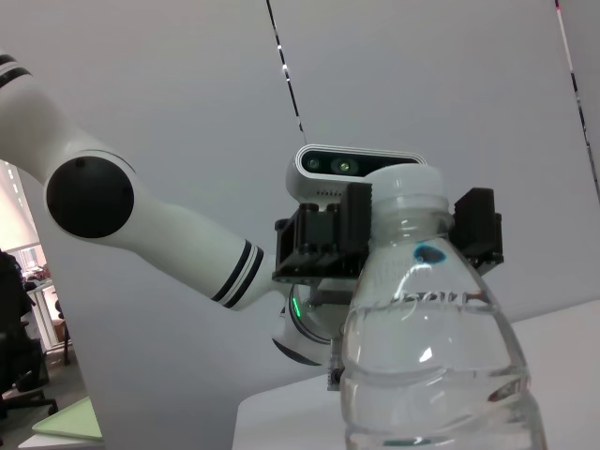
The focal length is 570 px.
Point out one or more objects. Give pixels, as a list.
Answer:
- bottle (431, 347)

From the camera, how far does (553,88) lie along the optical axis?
0.832 metres

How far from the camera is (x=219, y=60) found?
805 mm

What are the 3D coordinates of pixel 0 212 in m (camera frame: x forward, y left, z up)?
(5.351, 2.851, 0.133)

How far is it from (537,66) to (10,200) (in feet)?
18.091

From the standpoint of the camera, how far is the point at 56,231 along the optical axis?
805 mm

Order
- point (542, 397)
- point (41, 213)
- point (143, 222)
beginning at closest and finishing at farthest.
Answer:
point (143, 222) → point (542, 397) → point (41, 213)

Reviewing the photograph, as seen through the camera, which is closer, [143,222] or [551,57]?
[143,222]

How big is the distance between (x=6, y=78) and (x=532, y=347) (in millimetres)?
660

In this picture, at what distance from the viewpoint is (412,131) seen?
0.831 meters

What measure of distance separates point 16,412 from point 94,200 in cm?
384.3

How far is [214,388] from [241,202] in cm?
27.7

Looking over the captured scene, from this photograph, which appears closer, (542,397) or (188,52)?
(542,397)

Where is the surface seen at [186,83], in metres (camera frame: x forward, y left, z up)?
(0.804, 0.169, 0.201)

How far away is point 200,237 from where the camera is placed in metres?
0.494

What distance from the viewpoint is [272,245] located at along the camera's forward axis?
2.730ft

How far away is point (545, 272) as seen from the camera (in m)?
0.854

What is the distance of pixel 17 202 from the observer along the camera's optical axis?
17.726ft
